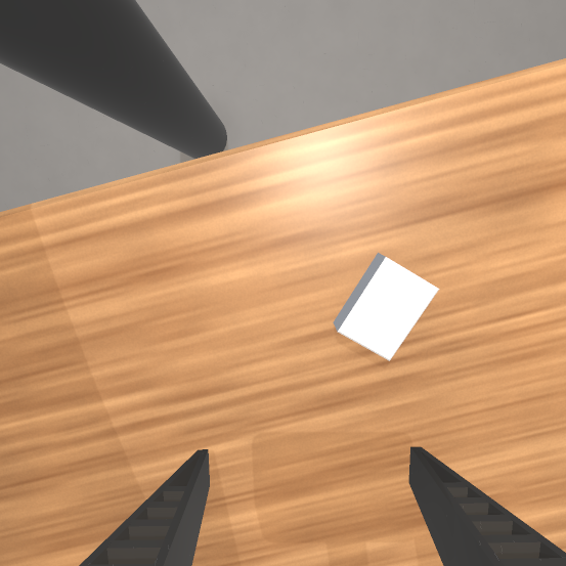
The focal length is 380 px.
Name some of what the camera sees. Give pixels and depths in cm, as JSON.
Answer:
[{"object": "block", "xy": [384, 306], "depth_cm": 12.7}]

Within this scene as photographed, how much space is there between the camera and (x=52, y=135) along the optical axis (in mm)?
730

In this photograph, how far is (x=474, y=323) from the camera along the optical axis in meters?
0.141

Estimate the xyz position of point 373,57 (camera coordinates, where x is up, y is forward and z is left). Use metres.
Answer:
(0.421, 0.710, -0.169)

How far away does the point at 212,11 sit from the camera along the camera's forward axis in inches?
27.12

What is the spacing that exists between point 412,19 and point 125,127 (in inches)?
22.56

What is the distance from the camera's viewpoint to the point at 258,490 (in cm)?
15.5

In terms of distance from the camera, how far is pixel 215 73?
2.332 ft

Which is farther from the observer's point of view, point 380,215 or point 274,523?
point 274,523

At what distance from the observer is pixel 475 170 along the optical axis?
129 mm

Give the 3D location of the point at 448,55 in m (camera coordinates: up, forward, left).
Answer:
(0.425, 0.711, -0.311)

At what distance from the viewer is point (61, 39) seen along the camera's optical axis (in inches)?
7.83

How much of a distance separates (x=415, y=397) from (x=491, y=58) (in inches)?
31.83

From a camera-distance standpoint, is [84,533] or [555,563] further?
[84,533]

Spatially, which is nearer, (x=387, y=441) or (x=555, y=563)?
(x=555, y=563)

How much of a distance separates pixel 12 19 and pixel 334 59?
65.4 centimetres

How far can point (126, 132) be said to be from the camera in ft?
2.397

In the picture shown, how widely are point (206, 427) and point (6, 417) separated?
0.252 ft
